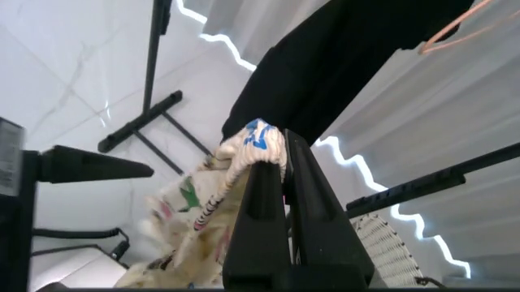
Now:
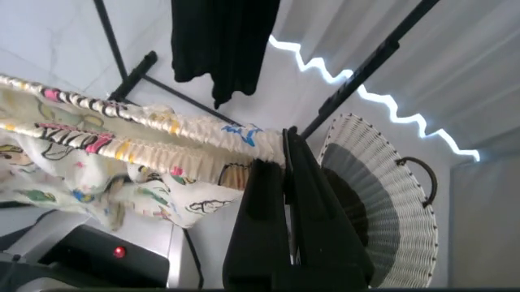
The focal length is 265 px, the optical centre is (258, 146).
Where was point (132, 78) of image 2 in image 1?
[153, 112]
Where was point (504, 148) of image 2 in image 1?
[498, 271]
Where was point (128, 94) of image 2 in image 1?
[143, 128]
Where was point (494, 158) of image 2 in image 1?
[487, 278]
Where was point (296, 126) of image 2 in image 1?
hidden
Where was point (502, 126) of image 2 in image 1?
[500, 249]
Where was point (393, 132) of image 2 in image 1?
[392, 227]
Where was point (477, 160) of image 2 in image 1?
[468, 274]
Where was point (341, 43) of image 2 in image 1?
[363, 131]
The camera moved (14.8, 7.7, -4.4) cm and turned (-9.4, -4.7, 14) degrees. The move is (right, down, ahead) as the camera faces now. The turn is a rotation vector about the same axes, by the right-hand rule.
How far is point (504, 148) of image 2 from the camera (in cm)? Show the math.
Match in image 1: (498, 271)
Lens distortion: too large to triangulate
Estimated depth ≈ 119.5 cm
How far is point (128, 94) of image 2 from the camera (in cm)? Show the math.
Match in image 1: (143, 128)
Lens distortion: small
With the camera's turn undone = (143, 128) rotated by (9.4, 4.7, -14) degrees = (160, 111)
Disparity in x = 160 − 128 = 32 px
Pixels from centre = 160 − 258 = -98 px
Depth = (focal length × move right − pixels from centre × move ahead) ÷ disparity = (265 × 14.8 − (-98) × (-4.4)) ÷ 32 = (3922 − 431.2) ÷ 32 = 3490.8 ÷ 32 = 109.1 cm
